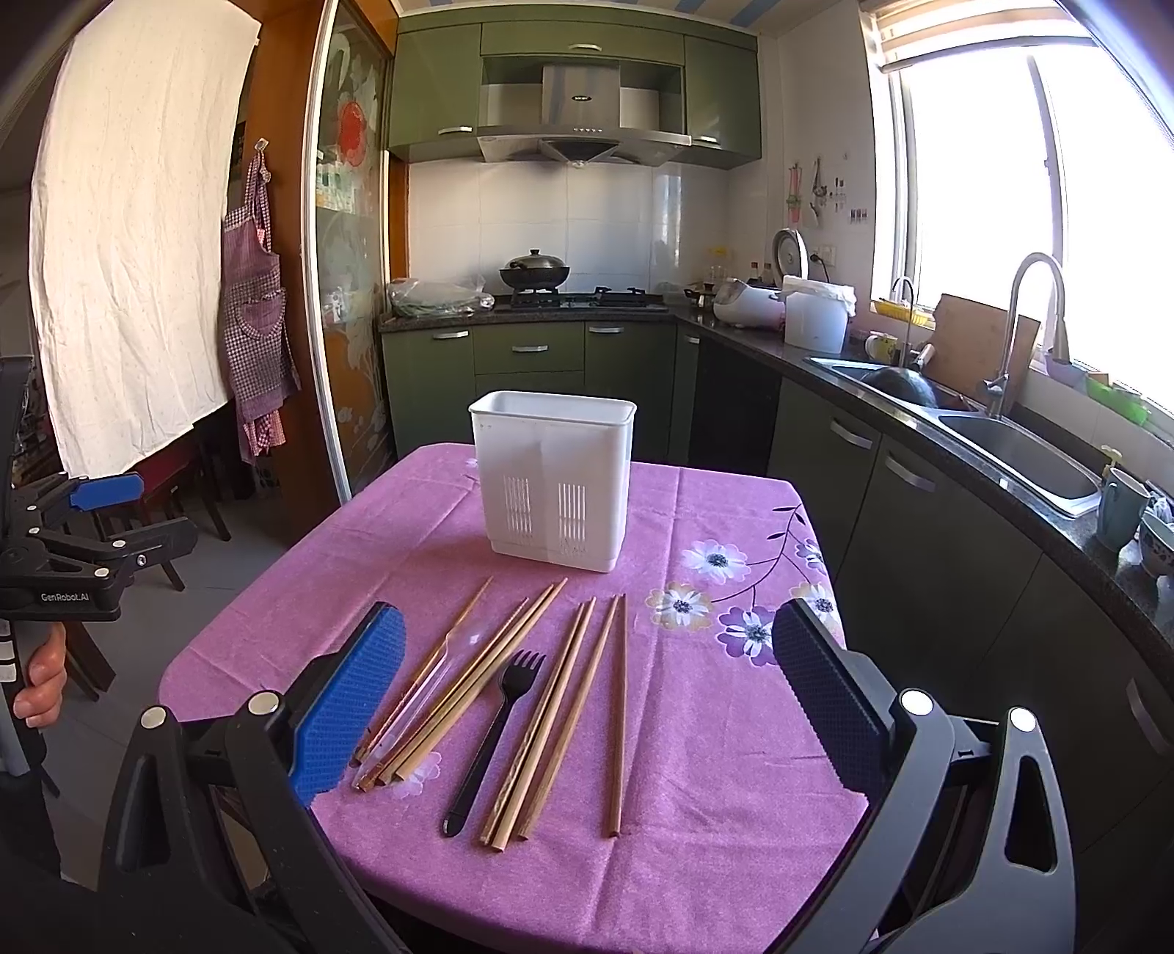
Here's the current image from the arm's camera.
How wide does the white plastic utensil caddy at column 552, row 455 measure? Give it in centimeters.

13.9

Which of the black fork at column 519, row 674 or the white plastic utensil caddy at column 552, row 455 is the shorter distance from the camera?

black fork

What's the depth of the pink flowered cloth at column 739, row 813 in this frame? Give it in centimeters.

21.5

